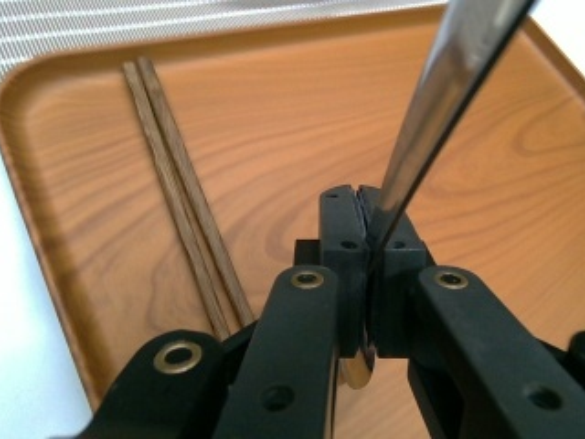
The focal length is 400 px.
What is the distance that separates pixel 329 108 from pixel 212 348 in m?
0.183

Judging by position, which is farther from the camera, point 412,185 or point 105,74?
point 105,74

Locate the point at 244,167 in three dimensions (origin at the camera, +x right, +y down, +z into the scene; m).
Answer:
(-0.022, -0.025, 0.192)

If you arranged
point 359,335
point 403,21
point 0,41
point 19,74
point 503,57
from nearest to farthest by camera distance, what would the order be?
point 359,335 → point 19,74 → point 0,41 → point 403,21 → point 503,57

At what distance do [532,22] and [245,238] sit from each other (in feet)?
1.033

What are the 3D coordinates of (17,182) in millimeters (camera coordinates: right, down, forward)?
(-100, -14, 154)

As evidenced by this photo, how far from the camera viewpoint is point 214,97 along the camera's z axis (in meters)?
0.205

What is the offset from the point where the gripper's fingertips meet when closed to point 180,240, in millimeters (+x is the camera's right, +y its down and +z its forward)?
(-66, 7, 58)

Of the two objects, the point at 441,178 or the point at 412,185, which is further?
the point at 441,178

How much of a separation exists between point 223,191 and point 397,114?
11.9 cm

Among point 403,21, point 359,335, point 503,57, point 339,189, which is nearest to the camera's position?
point 359,335

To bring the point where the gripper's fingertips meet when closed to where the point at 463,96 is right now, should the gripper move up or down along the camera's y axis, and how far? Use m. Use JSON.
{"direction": "up", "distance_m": 0.019}

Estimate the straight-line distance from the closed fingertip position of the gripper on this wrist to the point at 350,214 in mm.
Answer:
11

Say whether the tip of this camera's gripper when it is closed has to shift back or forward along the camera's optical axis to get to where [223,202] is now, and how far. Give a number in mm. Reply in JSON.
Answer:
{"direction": "forward", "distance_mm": 71}

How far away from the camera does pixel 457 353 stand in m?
0.059

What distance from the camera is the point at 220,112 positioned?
7.97 inches

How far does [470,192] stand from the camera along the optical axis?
22.3 cm

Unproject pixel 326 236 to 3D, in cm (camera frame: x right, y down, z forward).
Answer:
(0.8, 0.4, 9.0)

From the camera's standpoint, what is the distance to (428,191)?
215 mm

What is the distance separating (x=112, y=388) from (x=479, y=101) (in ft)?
0.914

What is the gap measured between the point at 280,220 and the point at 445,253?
8.8 centimetres

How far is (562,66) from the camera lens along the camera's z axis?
12.06 inches

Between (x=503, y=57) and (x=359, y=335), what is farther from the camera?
(x=503, y=57)

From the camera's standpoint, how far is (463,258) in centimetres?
20.1

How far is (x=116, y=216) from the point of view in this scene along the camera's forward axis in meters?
0.166

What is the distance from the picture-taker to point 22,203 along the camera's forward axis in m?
0.151

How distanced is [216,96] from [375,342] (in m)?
0.160
